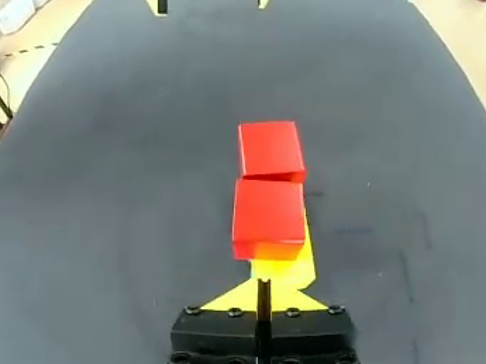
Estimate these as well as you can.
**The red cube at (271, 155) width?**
2.9 centimetres.

